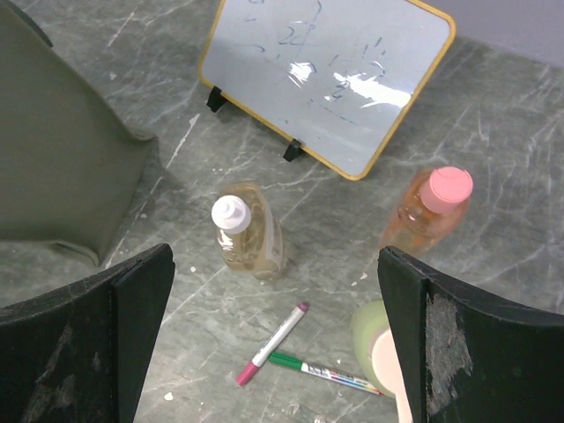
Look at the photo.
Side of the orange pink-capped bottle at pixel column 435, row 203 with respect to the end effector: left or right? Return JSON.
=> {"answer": "right"}
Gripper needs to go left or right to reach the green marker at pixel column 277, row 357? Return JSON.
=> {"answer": "left"}
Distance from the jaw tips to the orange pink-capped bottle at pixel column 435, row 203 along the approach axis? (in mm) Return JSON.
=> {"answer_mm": 90}
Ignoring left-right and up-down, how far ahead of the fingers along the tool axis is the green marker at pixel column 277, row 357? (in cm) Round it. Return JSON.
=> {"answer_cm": 5}
